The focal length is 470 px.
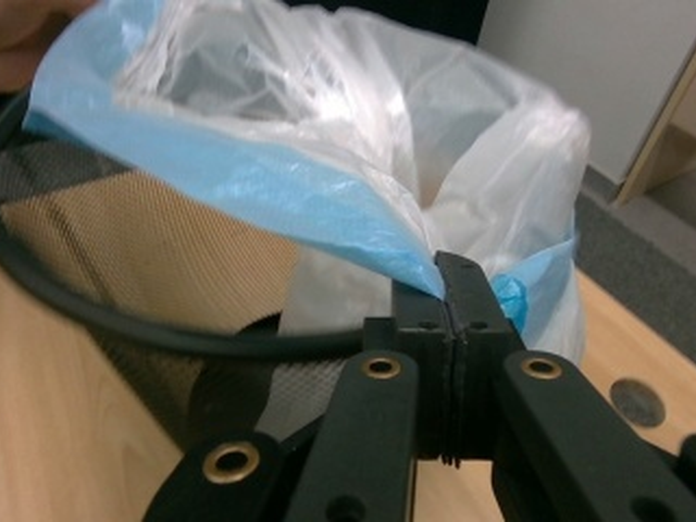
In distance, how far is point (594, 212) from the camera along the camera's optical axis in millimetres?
1504

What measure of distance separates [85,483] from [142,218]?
291mm

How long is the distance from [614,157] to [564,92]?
0.284 meters

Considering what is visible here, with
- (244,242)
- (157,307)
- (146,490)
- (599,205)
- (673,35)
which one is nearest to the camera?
(146,490)

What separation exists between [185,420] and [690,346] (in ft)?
4.147

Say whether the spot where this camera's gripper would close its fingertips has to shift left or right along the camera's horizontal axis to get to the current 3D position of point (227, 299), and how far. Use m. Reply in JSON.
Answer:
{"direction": "left", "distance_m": 0.138}

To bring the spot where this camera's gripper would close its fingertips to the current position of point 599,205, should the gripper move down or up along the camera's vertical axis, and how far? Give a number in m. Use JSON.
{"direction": "up", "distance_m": 0.195}

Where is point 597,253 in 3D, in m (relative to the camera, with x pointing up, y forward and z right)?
(0.023, 1.371, 0.757)

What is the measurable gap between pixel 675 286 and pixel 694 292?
0.054m

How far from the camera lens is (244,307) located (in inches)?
18.73

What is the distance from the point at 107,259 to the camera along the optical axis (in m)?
0.515

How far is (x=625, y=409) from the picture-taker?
403 millimetres

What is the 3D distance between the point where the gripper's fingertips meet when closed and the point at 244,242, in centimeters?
44.5

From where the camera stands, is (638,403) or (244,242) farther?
(244,242)

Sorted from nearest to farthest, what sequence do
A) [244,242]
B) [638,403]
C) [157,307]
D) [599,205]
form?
[638,403], [157,307], [244,242], [599,205]

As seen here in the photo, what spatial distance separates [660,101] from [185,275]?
55.59 inches

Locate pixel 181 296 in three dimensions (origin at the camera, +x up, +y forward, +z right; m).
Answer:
(-0.036, 0.484, -0.163)

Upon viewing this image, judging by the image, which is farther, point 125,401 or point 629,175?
point 629,175

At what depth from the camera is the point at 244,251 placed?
527 millimetres

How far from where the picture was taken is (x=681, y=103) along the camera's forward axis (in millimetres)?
1271

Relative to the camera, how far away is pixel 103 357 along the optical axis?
0.437 m

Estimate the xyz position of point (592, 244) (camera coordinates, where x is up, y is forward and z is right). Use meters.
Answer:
(0.051, 1.395, 0.756)

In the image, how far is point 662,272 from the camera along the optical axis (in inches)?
51.91

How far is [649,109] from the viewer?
1.327m

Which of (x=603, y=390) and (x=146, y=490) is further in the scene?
(x=603, y=390)

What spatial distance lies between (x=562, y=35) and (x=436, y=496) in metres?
1.589

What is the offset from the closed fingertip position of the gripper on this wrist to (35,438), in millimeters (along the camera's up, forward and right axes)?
(-131, 277, -260)
